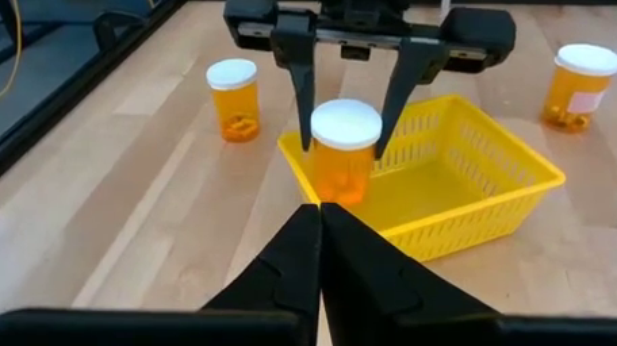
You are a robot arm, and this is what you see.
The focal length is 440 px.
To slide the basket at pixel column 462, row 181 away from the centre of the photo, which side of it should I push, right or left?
Left
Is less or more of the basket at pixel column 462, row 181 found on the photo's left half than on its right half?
Less
